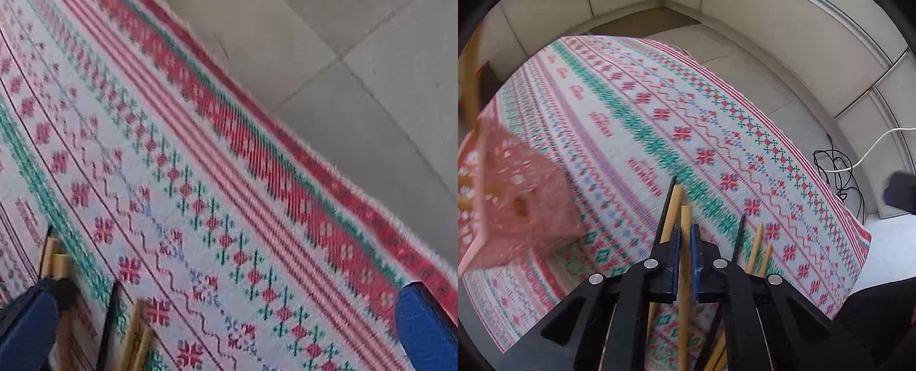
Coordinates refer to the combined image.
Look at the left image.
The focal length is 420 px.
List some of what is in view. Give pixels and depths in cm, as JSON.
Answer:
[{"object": "patterned tablecloth", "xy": [234, 201], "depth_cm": 20.5}]

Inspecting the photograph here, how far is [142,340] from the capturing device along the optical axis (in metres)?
0.217

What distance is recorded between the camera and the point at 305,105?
18.44 inches

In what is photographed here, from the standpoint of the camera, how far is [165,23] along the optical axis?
268 mm

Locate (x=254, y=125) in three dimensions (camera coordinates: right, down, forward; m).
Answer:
(0.014, -0.033, 0.229)

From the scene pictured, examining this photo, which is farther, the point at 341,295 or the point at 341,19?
the point at 341,19

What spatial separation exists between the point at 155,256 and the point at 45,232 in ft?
0.291

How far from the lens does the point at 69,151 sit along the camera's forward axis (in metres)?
0.254

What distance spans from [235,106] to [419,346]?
0.171m

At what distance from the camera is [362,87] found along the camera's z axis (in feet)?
1.457

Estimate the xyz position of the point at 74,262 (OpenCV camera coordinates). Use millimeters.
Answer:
(-96, 48, 246)

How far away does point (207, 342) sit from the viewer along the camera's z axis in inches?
8.10

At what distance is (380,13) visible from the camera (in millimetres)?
441

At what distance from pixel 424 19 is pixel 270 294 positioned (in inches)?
15.24

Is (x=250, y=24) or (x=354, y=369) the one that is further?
(x=250, y=24)

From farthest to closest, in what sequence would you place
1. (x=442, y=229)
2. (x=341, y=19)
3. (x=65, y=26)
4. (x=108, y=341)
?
1. (x=341, y=19)
2. (x=442, y=229)
3. (x=65, y=26)
4. (x=108, y=341)

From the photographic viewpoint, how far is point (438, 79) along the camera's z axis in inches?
16.14

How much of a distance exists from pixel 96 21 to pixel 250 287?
198 mm
